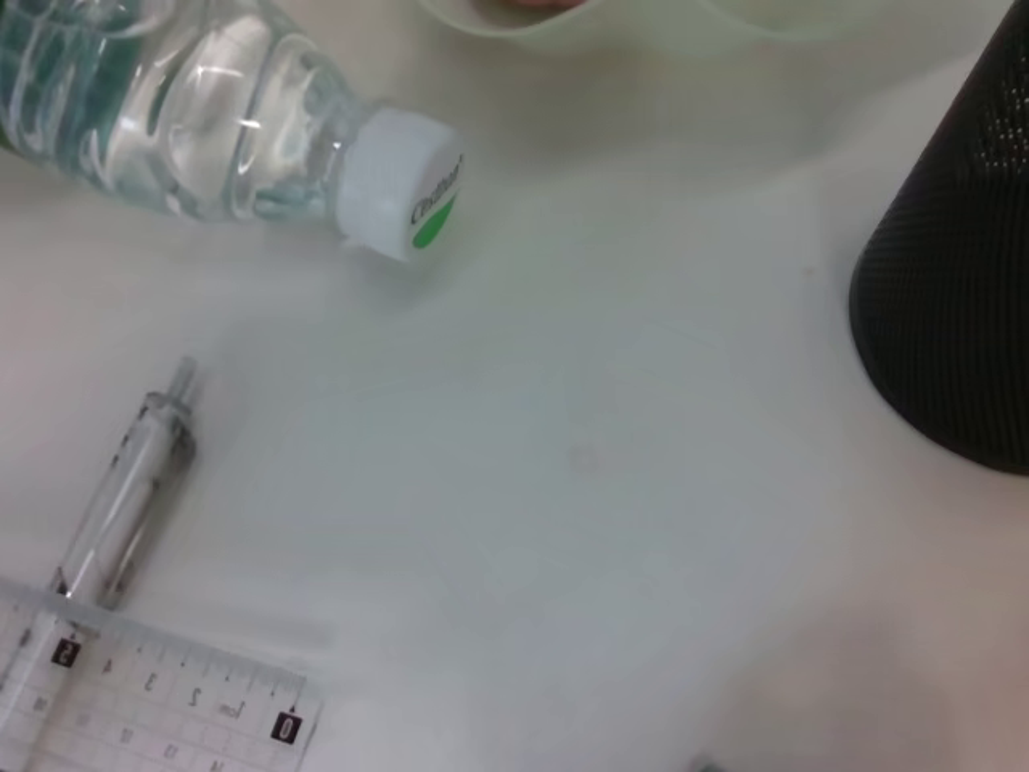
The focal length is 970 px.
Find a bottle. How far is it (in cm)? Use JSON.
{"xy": [190, 108], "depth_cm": 21.6}
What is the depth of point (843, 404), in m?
0.23
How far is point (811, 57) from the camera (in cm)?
27.6
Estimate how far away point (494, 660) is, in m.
0.21
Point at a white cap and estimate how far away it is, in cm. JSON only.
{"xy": [402, 176], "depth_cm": 21.1}
